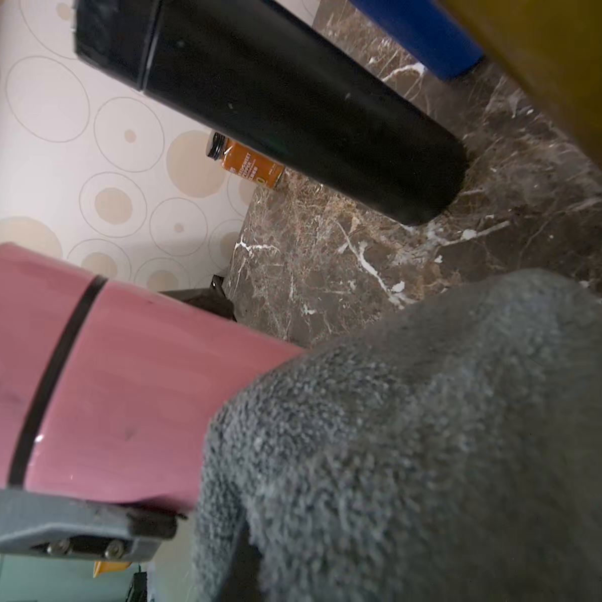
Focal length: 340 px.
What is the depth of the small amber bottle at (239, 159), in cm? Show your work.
Physical span ≈ 10.4 cm
Opposite edges: (209, 145), (278, 179)
Span in pixels = √((278 − 209)² + (179 − 145)²) = 77 px
Distance from the camera = focal length × physical span ÷ span in pixels = 340 × 10.4 ÷ 77 = 45.9 cm
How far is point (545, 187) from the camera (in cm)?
17.7
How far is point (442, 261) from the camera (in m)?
0.22
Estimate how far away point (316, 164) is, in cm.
19.7
